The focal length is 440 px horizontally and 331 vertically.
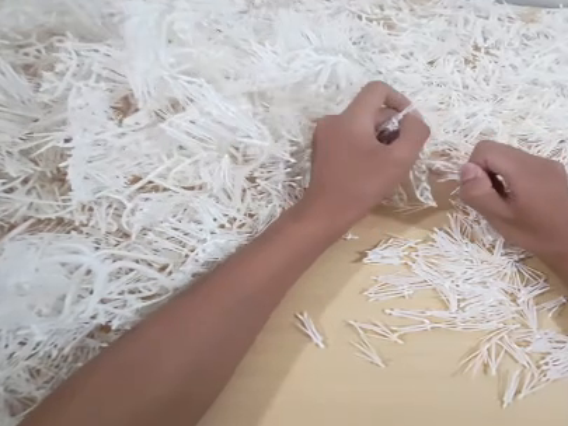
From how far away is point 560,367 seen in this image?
0.870ft

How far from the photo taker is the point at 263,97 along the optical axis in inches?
12.15

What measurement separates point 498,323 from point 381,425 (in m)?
0.115

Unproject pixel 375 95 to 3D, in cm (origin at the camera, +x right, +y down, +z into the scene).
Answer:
(6.0, -10.1, 28.2)

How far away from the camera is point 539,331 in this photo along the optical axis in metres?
0.276

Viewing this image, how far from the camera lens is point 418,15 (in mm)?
426

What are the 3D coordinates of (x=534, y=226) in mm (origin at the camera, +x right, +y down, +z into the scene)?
(161, 12, 258)

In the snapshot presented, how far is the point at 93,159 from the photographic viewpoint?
0.293 meters

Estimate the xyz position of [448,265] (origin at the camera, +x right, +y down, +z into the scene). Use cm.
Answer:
(12.0, 5.1, 30.7)

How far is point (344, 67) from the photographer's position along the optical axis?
30.6 centimetres

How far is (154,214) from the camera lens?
32.9cm

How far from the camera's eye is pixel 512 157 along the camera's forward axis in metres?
0.249

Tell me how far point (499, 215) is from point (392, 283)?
100mm

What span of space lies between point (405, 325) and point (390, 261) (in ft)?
0.197

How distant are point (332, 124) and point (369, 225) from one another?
10.4 cm

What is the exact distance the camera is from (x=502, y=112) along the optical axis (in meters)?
0.350
